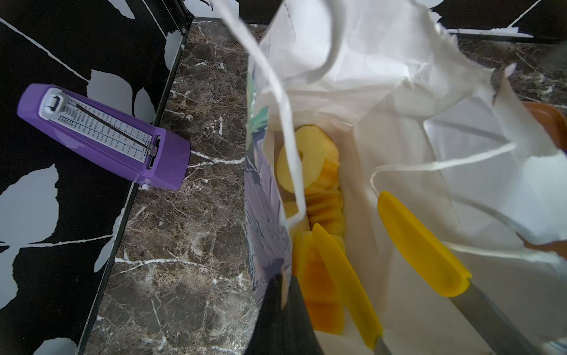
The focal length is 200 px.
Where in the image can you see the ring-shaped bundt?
(312, 153)

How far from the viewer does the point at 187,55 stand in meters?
0.46

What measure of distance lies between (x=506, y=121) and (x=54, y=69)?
0.48m

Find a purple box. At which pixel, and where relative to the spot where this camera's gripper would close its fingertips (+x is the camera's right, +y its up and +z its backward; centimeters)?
[101,135], offset (-22.6, 9.5, -15.8)

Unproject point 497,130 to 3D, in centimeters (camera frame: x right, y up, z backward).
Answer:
(10.6, 1.9, -9.6)

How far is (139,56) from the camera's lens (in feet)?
1.36

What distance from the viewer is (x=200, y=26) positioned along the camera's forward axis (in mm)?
475

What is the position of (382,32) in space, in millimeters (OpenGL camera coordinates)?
(54, 67, -102)

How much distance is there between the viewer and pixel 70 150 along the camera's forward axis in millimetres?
317

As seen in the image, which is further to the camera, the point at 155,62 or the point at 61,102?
the point at 155,62

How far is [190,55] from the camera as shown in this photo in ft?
1.50

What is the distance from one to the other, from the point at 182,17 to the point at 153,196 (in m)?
0.42

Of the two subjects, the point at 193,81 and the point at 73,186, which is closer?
the point at 73,186

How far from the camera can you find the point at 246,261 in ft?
1.09

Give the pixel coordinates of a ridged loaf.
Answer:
[326,206]

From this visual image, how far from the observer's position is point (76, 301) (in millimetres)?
354

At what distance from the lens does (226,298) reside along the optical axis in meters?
0.32

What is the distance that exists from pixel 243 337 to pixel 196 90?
43.9cm

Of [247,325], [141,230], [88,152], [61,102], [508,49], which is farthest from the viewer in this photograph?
[508,49]

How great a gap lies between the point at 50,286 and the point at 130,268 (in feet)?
0.36
